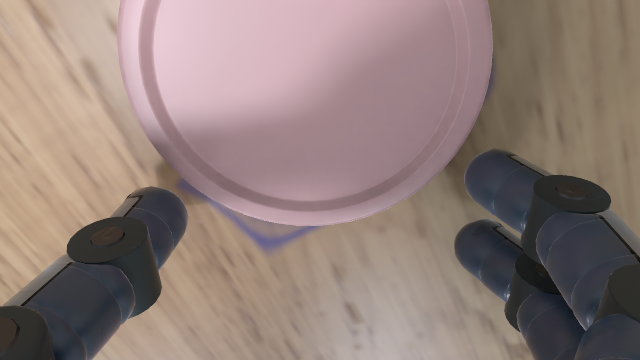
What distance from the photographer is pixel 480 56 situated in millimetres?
99

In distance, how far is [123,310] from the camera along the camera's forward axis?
0.09 m

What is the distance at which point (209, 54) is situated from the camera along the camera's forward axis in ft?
0.34

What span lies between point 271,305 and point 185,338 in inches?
1.28

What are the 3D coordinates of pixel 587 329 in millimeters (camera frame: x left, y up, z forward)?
(-38, -21, 70)

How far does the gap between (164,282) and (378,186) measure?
0.238 ft

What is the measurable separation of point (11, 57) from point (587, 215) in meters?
0.12

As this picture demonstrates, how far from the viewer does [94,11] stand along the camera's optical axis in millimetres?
106

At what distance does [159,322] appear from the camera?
0.506 ft

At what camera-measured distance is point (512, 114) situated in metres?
0.12

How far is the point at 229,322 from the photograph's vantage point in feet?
0.50

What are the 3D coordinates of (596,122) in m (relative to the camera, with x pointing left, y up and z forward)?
(-0.065, 0.014, 0.115)

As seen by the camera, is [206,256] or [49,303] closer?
[49,303]

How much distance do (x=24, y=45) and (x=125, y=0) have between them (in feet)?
0.11

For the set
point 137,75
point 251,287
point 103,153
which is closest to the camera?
point 137,75

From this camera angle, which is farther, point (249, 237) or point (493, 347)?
point (493, 347)

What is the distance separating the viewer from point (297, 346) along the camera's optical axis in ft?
0.52

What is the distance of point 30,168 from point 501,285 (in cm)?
11.9

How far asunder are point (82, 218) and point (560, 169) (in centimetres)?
12.7

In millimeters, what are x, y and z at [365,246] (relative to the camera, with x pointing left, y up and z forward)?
(-13, -19, 136)

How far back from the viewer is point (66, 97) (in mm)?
116

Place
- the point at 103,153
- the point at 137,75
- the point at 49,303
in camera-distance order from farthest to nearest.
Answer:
the point at 103,153
the point at 137,75
the point at 49,303

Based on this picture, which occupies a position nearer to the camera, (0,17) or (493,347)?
(0,17)
